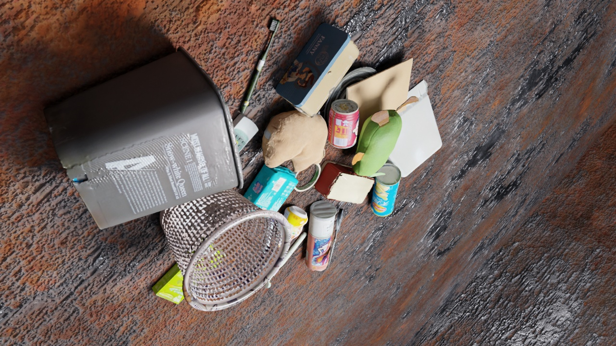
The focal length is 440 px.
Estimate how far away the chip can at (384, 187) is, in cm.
127.3
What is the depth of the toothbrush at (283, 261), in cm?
122.8
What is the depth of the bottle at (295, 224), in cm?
111.5
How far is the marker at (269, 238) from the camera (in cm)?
111.4
